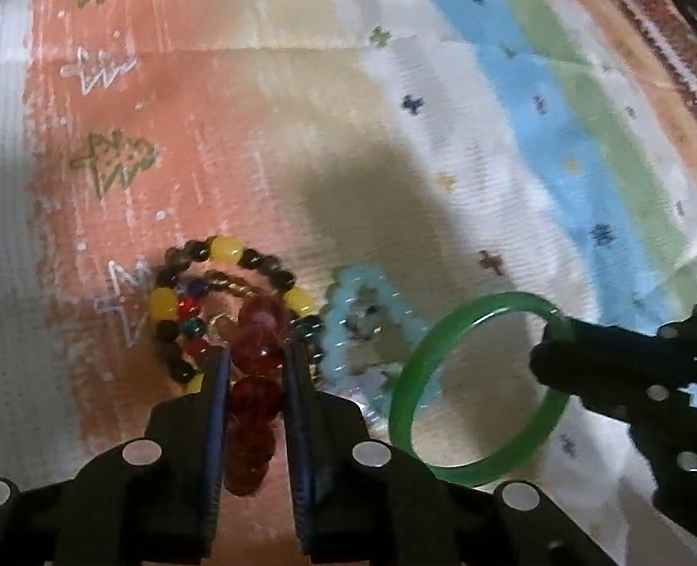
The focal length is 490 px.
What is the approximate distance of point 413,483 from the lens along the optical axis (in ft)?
0.25

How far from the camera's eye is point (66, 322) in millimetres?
175

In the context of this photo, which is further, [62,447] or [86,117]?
[86,117]

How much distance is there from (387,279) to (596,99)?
1.149 ft

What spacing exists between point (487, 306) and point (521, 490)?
77 mm

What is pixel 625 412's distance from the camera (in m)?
0.14

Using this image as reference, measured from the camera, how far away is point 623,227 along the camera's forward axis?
36.1 cm

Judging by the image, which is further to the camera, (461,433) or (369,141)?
(369,141)

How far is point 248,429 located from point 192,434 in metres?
0.04

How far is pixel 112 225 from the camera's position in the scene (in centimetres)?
19.7

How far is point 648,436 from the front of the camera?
0.407 ft

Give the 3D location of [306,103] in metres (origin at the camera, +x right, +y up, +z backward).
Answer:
(-0.022, 0.103, -0.267)

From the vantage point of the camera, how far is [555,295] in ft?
0.95

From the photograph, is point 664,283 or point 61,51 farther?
point 664,283

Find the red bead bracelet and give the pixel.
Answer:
[256,402]

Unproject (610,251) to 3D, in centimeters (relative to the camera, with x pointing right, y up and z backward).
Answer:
(20.5, 2.0, -33.9)

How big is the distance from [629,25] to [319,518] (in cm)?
84.9

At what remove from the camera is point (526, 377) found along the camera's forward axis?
0.838 feet
